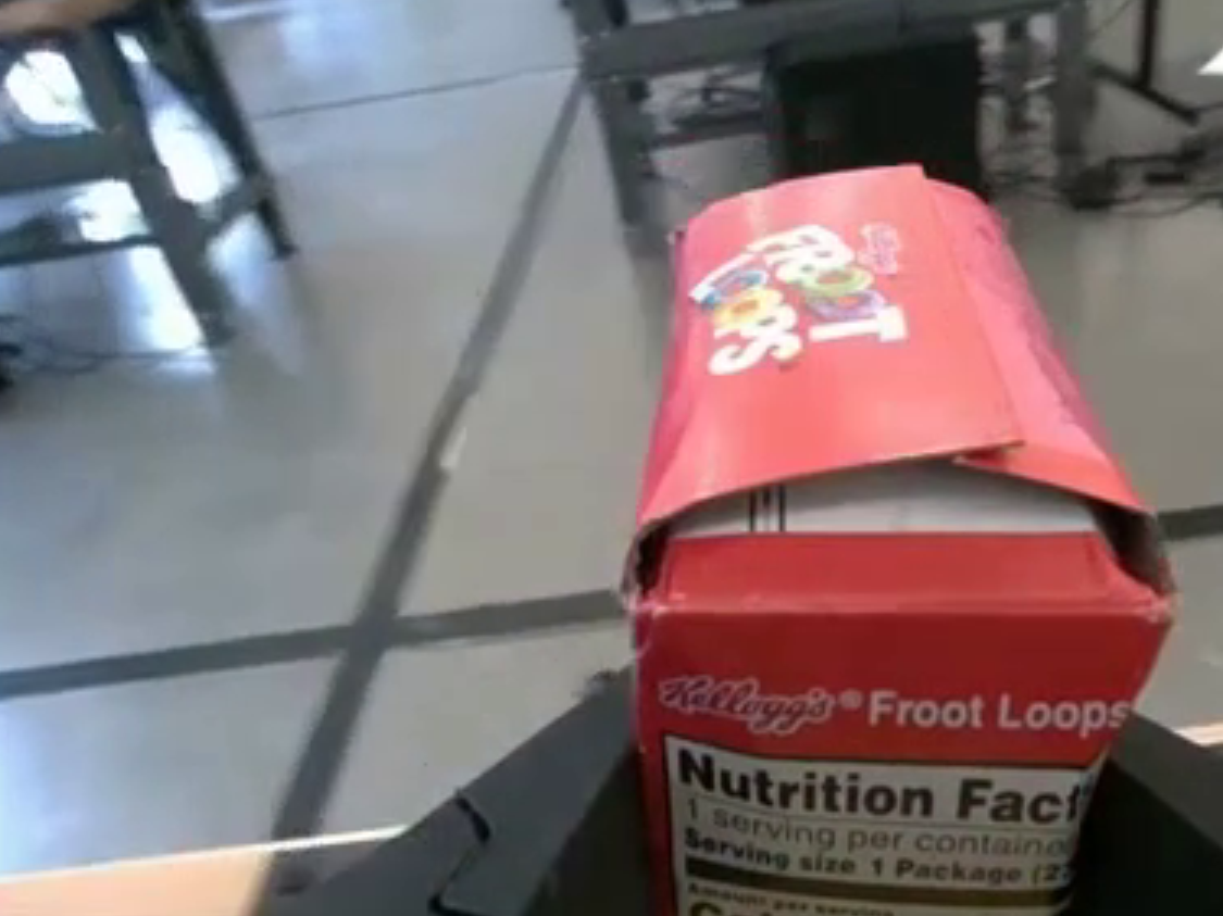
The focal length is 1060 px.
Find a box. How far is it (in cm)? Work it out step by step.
Location: (895, 581)
Opposite edges: (634, 635), (1162, 635)
Size in the image = 1162 - 634 = 528 px
Real size ~ 3.6 cm
Depth = focal length * real size / size in the image = 1060 * 3.6 / 528 = 7.2 cm
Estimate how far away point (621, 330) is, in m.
2.443
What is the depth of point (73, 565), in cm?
202.3
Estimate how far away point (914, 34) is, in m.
2.321
